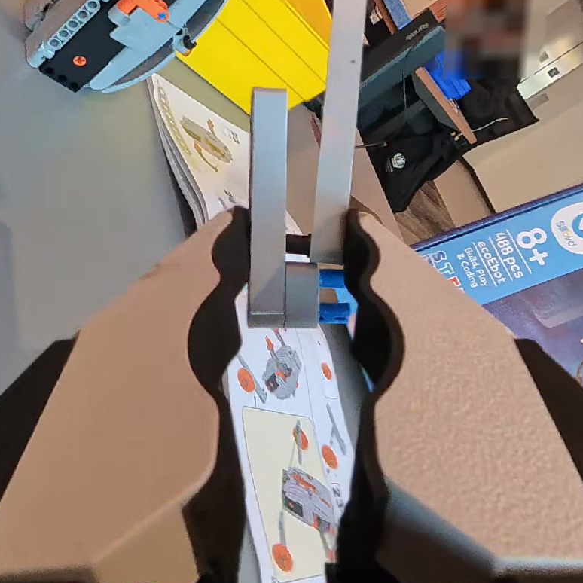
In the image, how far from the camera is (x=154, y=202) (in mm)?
370

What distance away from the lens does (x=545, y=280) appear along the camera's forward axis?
1.437ft

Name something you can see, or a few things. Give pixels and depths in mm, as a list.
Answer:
- grey beam assembly [267, 171]: 136 mm
- partly built model [117, 22]: 320 mm

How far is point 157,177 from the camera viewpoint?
0.387 metres

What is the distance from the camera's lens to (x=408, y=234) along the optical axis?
3836mm

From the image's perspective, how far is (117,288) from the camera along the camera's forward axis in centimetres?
30.7

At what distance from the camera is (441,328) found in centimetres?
9.6

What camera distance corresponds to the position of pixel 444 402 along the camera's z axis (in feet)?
0.272
